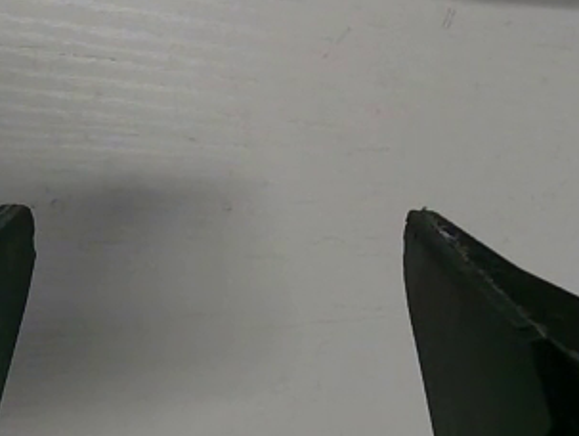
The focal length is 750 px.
Prompt: Kindly provide the distance between the surface at (287, 276) and the surface at (136, 270).
Response: about 54 millimetres

Prompt: Kindly provide the distance between the surface at (478, 186) and the surface at (128, 207).
Response: about 133 millimetres

Prompt: Kindly provide the distance between the surface at (394, 389) and the surface at (354, 29).
Response: about 145 millimetres

